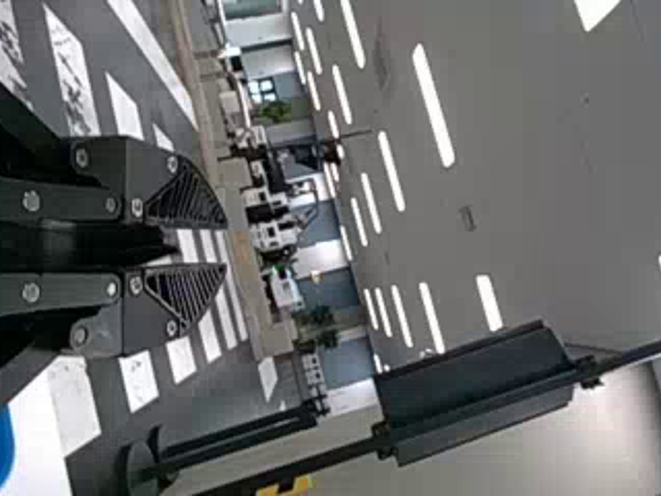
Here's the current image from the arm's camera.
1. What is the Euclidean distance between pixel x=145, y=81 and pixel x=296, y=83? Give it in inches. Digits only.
290.4
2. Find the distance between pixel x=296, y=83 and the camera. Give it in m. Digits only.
11.128
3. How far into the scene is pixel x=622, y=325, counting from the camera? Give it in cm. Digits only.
242.7
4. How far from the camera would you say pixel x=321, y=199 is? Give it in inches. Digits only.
440.6
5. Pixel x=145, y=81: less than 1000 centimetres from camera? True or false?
true
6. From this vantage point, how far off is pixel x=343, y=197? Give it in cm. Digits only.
1082.7
